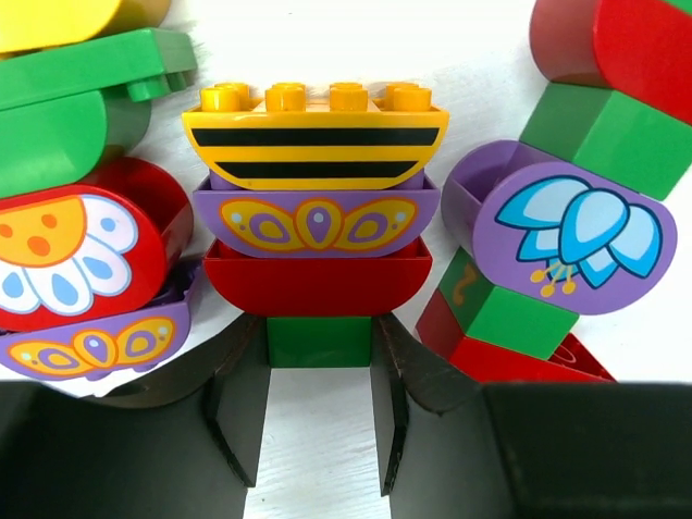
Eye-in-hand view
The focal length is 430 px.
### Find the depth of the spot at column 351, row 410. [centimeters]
Around 18.9 cm

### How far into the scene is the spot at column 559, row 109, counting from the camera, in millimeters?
Around 128 mm

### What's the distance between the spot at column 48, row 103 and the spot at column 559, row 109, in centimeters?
Around 13.7 cm

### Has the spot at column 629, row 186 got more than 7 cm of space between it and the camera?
Yep

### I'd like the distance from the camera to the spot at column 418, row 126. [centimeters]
Around 10.2 cm

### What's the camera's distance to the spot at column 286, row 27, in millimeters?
Around 123 mm

